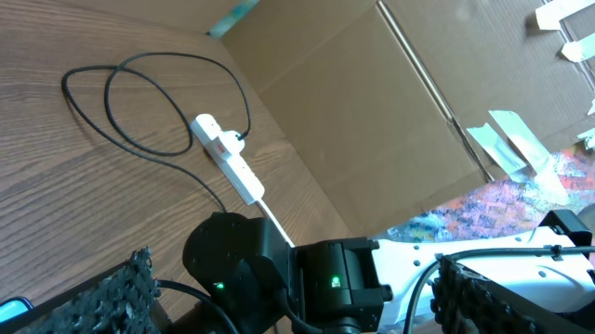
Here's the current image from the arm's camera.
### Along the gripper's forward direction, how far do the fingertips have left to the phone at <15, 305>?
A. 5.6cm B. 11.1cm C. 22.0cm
B.

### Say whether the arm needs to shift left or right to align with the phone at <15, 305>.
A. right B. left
B.

